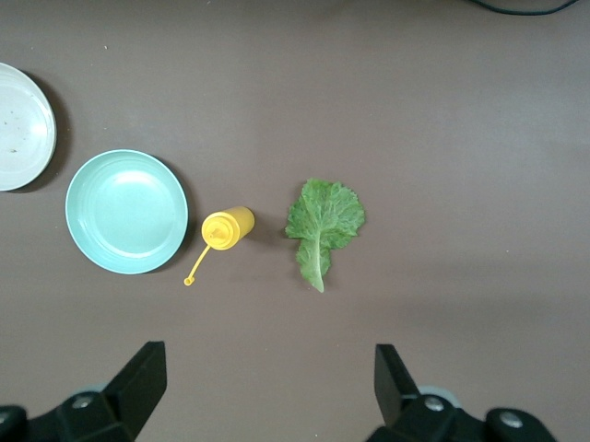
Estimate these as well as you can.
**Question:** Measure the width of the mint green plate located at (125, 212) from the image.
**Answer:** approximately 19.8 cm

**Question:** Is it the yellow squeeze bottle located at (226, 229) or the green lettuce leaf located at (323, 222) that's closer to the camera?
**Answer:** the yellow squeeze bottle

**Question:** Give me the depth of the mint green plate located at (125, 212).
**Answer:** approximately 58.0 cm

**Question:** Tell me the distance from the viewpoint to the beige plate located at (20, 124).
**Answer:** approximately 56.4 cm

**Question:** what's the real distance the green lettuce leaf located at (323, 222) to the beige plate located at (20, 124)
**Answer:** approximately 50.6 cm

